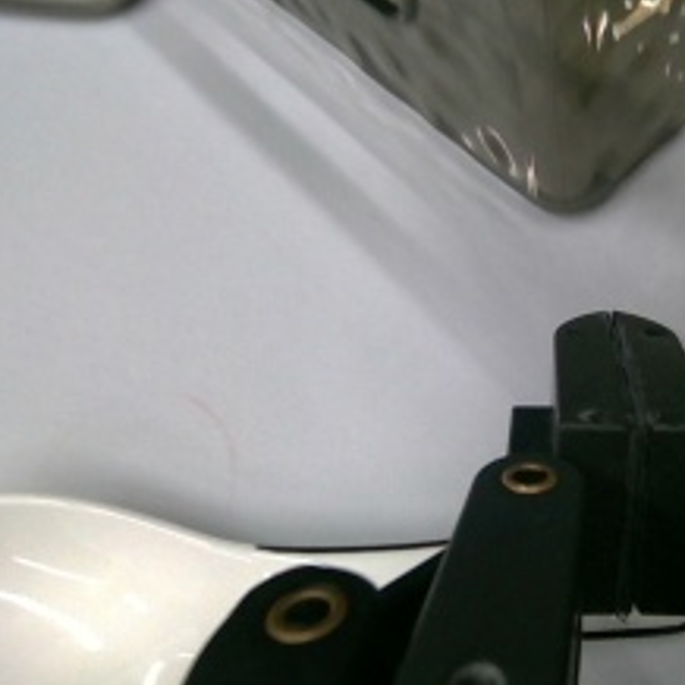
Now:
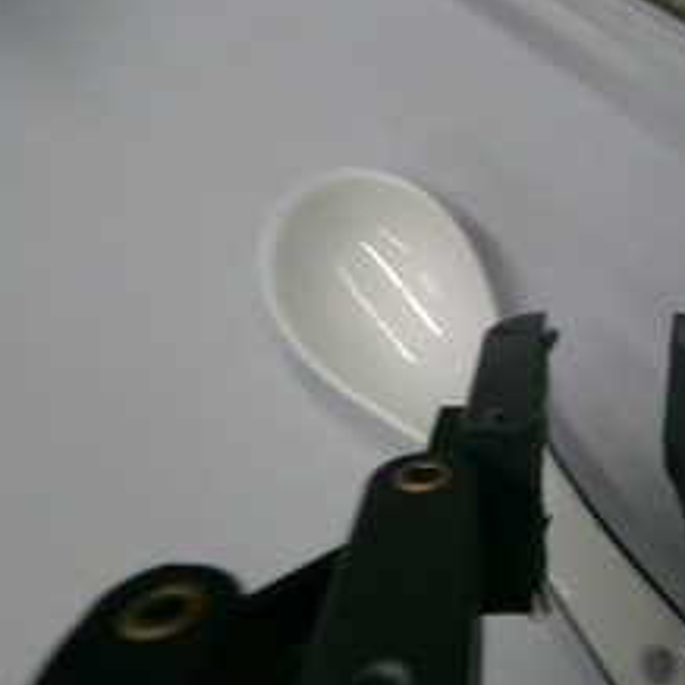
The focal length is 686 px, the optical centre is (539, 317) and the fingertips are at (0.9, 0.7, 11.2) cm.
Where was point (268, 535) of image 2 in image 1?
out of view
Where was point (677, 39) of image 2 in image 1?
[482, 191]
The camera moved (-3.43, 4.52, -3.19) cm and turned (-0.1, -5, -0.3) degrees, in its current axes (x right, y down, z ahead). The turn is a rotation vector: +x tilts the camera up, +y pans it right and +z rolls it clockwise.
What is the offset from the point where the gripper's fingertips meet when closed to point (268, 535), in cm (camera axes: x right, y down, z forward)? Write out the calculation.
Same point in image 1: out of view, so can't triangulate
Depth ≈ 13.9 cm
Right of the camera = (x − centre x) × depth / focal length = (268 − 539) × 13.9 / 686 = -5.5 cm
Down from the camera = (y − centre y) × depth / focal length = (535 − 317) × 13.9 / 686 = 4.4 cm
From the fingertips = (right, down, depth) − fingertips = (-5.5, 4.4, 13.9) − (0.9, 0.7, 11.2) = (-6.4, 3.7, 2.7) cm
Between the fingers? no
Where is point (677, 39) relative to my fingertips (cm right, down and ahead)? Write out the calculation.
Same point in image 1: (482, 191)
Lens distortion: small
With the camera's turn undone = (482, 191) rotated by (0.1, 5, 0.3) degrees = (543, 190)
Disparity in y = 190 − 39 = 151 px
Pixels from centre = 190 − 317 = -127 px
Depth = (focal length × move down − pixels from centre × move ahead) / disparity = (686 × 4.52 − (-127) × (-3.19)) / 151 = (3100.72 − 405.13) / 151 = 2695.59 / 151 = 17.9 cm
Right of the camera = (x − centre x) × depth / focal length = (677 − 539) × 17.9 / 686 = 3.6 cm
Down from the camera = (y − centre y) × depth / focal length = (39 − 317) × 17.9 / 686 = -7.3 cm
From the fingertips = (right, down, depth) − fingertips = (3.6, -7.3, 17.9) − (0.9, 0.7, 11.2) = (2.7, -8.0, 6.7) cm
Between the fingers? no
